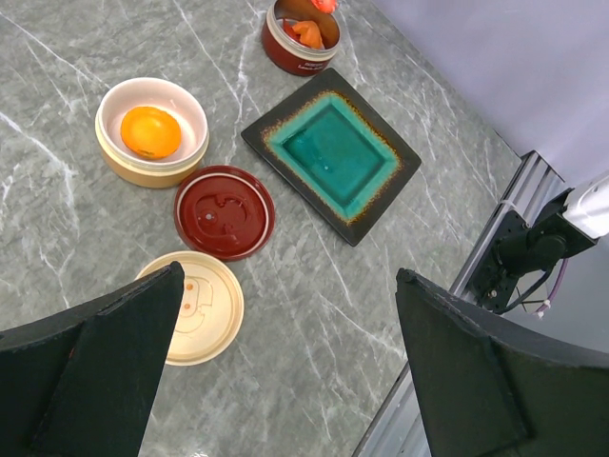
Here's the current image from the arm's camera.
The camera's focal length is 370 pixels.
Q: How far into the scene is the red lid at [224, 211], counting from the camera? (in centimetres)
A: 44.8
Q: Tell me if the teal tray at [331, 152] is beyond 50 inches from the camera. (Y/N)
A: N
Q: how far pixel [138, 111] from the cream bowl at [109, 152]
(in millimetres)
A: 60
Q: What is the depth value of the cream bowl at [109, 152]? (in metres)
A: 0.378
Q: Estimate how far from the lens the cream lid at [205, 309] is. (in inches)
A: 15.6
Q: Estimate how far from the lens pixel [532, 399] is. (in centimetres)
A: 6.2
